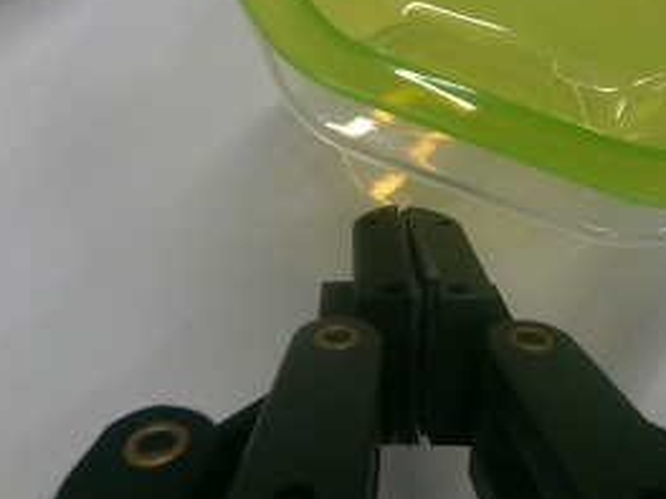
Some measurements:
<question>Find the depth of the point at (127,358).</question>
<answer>11.4 cm</answer>
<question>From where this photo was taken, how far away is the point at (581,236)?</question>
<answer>12.7 cm</answer>
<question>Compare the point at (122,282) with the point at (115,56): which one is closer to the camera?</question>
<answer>the point at (122,282)</answer>
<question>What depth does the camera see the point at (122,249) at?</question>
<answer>12.3 cm</answer>
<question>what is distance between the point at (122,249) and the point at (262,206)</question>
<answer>3.2 cm</answer>
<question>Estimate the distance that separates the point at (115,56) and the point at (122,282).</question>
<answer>6.1 cm</answer>
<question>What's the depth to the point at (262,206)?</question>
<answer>12.9 cm</answer>
